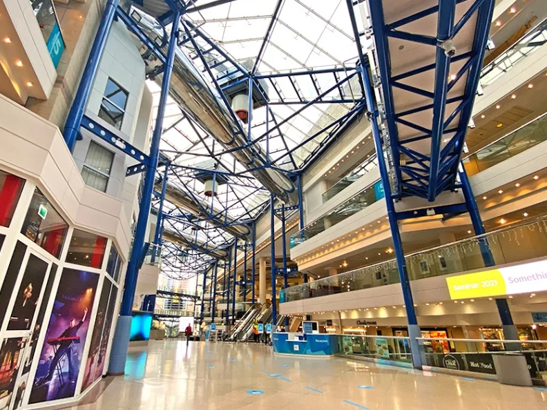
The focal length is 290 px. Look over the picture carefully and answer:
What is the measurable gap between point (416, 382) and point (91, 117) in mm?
12195

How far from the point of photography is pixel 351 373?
967cm

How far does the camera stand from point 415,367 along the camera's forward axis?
11550 millimetres

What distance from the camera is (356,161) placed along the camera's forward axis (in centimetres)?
2399

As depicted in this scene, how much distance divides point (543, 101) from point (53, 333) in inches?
798

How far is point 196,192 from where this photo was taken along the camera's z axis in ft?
106

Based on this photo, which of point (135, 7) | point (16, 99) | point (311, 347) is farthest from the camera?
point (311, 347)

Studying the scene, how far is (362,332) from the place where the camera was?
22.3 meters

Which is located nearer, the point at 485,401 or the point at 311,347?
the point at 485,401

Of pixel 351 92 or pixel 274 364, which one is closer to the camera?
pixel 274 364

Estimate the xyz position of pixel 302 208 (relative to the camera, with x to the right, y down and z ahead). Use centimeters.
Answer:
(257, 35, 2697)

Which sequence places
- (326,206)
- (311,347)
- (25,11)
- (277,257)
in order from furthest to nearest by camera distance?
1. (277,257)
2. (326,206)
3. (311,347)
4. (25,11)

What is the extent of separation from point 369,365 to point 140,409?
10.3m

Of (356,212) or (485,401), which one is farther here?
(356,212)

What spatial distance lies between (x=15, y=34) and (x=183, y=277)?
7691 centimetres

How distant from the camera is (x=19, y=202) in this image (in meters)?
3.84

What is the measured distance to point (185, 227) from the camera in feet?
136

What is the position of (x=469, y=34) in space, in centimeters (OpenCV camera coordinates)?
(422, -370, 659)

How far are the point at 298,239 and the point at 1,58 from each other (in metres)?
21.4

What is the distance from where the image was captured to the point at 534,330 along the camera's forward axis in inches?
635

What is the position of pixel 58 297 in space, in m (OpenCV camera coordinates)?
(-4.20, 1.81, 5.20)

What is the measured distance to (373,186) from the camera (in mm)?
17500

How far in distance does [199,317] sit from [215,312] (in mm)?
5526
